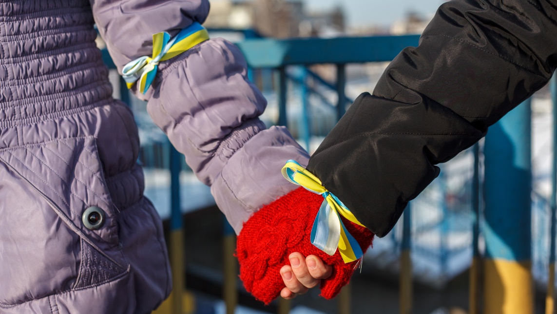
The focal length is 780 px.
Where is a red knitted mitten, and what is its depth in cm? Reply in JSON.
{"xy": [287, 240], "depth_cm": 71.9}
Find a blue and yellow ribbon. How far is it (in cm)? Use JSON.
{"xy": [326, 216], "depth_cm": 70.6}
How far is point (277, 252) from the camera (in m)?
0.72
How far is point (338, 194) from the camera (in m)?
0.70
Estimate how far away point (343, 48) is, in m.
1.02
